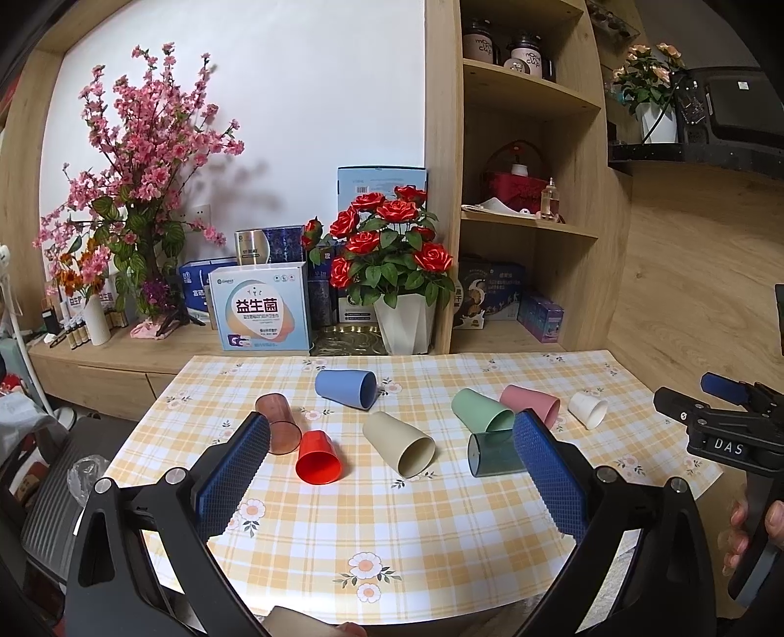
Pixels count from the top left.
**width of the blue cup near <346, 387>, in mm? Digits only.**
69

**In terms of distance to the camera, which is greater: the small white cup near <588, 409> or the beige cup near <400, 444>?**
small white cup

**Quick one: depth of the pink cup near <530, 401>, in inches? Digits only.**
18.8

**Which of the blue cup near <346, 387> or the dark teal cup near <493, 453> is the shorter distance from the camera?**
dark teal cup

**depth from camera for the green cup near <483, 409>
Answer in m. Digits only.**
0.458

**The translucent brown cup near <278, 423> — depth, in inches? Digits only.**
16.3

